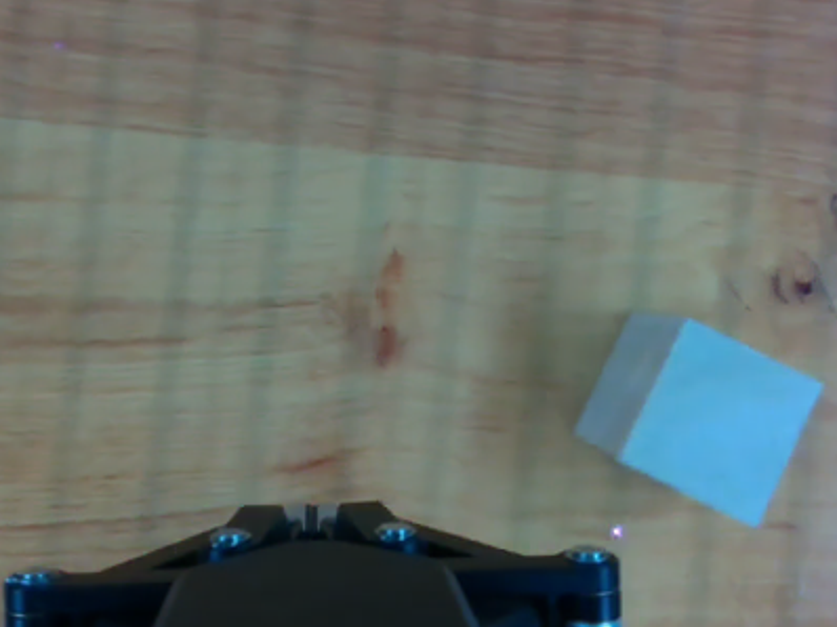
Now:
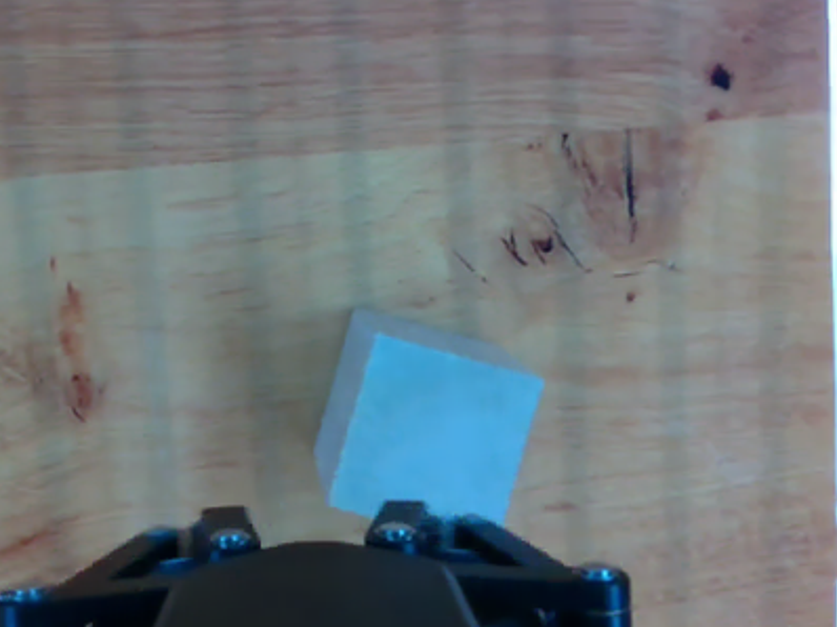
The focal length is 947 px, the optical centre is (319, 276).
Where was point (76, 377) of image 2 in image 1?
[385, 329]
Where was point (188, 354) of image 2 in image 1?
[483, 326]
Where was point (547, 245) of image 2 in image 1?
[807, 288]
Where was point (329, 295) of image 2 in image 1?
[611, 298]
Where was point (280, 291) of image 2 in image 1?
[571, 287]
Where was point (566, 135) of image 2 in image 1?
[836, 196]
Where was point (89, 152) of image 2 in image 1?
[434, 143]
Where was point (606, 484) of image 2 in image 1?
[828, 512]
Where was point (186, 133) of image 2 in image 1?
[516, 141]
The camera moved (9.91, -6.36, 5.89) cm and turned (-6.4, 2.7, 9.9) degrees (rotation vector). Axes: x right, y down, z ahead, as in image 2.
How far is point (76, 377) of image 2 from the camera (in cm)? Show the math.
Same point in image 1: (385, 329)
Lens distortion: small
Without the rotation = (385, 329) rotated by (6.4, -2.7, -9.9) degrees = (339, 215)
Parallax in x = 339 − 76 = 263 px
Pixels from centre = 339 − 319 = 20 px
Depth = (focal length × move right − pixels from centre × move ahead) ÷ parallax = (947 × 9.91 − 20 × 5.89) ÷ 263 = (9384.77 − 117.8) ÷ 263 = 9266.97 ÷ 263 = 35.2 cm
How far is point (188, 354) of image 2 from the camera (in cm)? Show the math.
Same point in image 1: (483, 326)
Lens distortion: small
Without the rotation = (483, 326) rotated by (6.4, -2.7, -9.9) degrees = (435, 196)
Parallax in x = 435 − 188 = 247 px
Pixels from centre = 435 − 319 = 116 px
Depth = (focal length × move right − pixels from centre × move ahead) ÷ parallax = (947 × 9.91 − 116 × 5.89) ÷ 247 = (9384.77 − 683.24) ÷ 247 = 8701.53 ÷ 247 = 35.2 cm
